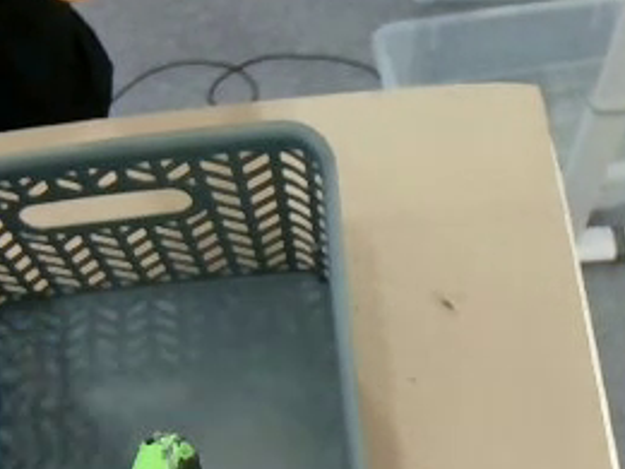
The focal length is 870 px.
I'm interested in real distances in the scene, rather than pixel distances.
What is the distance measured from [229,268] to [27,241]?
4.21 inches

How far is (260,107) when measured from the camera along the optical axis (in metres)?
0.52

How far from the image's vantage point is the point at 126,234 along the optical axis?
426 millimetres

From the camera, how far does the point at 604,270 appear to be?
142.7 centimetres

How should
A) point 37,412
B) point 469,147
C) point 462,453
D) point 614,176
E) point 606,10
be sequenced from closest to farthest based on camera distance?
point 462,453 < point 37,412 < point 469,147 < point 614,176 < point 606,10

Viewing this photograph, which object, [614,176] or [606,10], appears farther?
[606,10]

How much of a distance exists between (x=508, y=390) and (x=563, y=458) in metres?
0.04

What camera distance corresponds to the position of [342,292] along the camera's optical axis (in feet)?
1.06

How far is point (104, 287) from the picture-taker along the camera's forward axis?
0.47m

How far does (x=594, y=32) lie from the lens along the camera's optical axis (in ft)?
5.04

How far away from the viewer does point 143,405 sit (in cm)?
44.5

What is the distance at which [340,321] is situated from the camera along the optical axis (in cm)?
31.9

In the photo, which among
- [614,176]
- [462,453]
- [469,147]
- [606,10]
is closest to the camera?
[462,453]

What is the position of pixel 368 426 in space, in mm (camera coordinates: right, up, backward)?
(27, -95, -428)

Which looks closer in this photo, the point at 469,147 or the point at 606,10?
the point at 469,147

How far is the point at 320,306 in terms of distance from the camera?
45.8 cm

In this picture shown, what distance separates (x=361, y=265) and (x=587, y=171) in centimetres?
77.4

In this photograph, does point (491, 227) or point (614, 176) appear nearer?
point (491, 227)

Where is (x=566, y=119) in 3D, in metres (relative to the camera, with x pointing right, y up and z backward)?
(0.445, 0.207, -1.501)

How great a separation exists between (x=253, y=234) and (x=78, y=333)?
0.387 feet

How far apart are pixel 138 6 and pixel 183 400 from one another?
147.9 cm

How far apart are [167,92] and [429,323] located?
1.31 meters

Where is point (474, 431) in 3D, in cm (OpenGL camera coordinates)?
(7.8, -9.7, -42.0)
